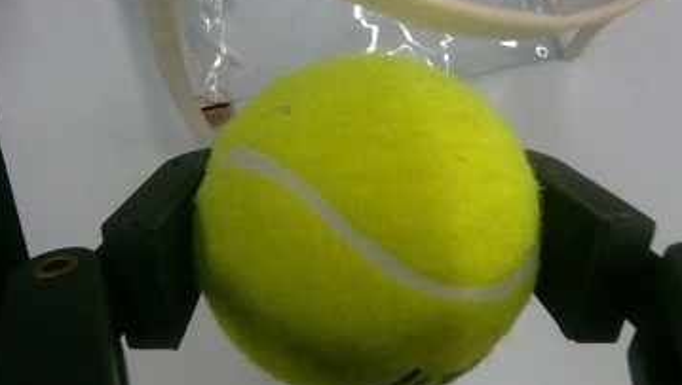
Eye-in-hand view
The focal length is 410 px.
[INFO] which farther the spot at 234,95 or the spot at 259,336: The spot at 234,95
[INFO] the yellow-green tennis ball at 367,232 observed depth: 2.6 inches
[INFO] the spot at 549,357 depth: 10.7 inches
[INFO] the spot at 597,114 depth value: 10.7 inches
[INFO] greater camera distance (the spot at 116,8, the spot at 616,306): The spot at 116,8
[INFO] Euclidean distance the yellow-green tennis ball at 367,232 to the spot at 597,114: 10.6 inches
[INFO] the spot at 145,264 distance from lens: 2.8 inches
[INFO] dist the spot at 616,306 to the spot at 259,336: 2.5 inches
